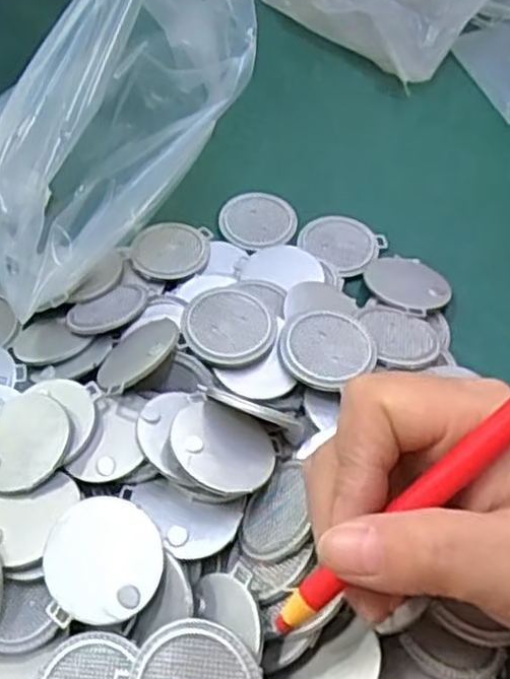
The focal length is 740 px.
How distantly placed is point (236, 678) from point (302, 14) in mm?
398

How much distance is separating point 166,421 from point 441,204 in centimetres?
21.2

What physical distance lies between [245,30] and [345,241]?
119 millimetres

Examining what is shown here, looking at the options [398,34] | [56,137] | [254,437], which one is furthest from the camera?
[398,34]

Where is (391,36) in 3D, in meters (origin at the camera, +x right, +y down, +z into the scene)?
(0.084, -0.187, 0.453)

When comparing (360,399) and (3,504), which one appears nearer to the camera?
(360,399)

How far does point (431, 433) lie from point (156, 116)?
0.24 metres

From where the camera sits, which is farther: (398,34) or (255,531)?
(398,34)

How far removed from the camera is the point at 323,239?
1.285 ft

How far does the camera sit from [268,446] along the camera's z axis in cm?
29.9

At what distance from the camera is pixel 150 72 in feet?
1.34

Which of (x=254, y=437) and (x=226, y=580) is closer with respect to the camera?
(x=226, y=580)

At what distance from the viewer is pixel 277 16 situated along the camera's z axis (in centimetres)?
49.6

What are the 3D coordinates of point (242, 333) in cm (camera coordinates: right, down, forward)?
(-0.6, -0.3, 32.2)

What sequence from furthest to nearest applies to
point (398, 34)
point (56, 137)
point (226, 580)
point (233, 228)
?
point (398, 34) > point (233, 228) > point (56, 137) > point (226, 580)

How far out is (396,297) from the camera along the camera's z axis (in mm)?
362

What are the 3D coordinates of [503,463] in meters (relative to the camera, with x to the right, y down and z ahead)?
(0.068, 0.034, 0.219)

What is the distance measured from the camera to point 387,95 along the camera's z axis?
18.14 inches

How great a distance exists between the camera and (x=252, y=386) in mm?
318

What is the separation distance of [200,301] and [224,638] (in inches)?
5.59

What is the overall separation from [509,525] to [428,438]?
0.03 m

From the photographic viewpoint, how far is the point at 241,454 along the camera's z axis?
288 mm

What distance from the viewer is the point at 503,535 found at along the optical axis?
211mm
